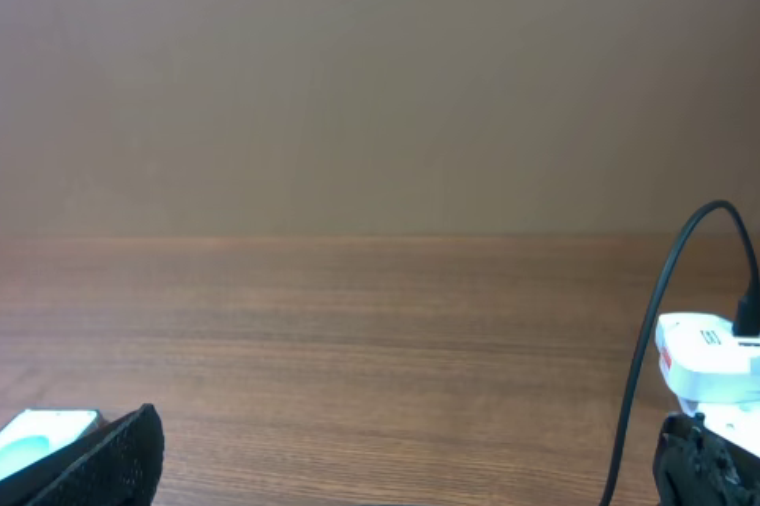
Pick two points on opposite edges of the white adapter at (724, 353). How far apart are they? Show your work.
Actual span ≈ 5.2 cm
Edges: (724, 320), (724, 402)
Apparent span = 402 − 320 = 82 px
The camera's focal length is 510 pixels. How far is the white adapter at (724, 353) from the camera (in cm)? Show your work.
Distance = focal length × actual span ÷ apparent span = 510 × 5.2 ÷ 82 = 32.3 cm
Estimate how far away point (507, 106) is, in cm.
56.3
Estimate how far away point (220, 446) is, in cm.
34.5
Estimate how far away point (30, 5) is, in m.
0.60
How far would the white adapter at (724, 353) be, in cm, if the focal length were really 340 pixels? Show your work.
Distance = focal length × actual span ÷ apparent span = 340 × 5.2 ÷ 82 = 21.6 cm
